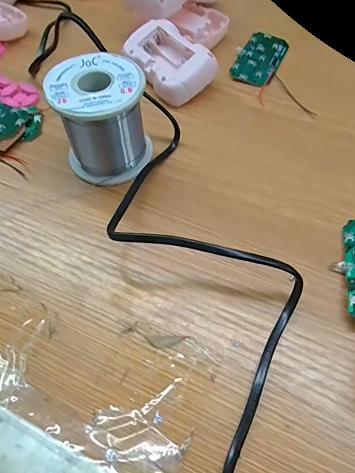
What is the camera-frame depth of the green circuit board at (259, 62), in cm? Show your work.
Edges: (271, 35), (245, 83)
Actual size parallel to the image plane: about 5.0 cm
Apparent size = sqrt((271 - 245)^2 + (83 - 35)^2) = 55 px
Focal length: about 370 px
Distance = focal length * actual size / apparent size = 370 * 5.0 / 55 = 33.6 cm
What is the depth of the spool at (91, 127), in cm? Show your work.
Edges: (97, 52), (97, 185)
Actual size parallel to the image plane: about 9.2 cm
Apparent size = 185 - 52 = 133 px
Distance = focal length * actual size / apparent size = 370 * 9.2 / 133 = 25.6 cm
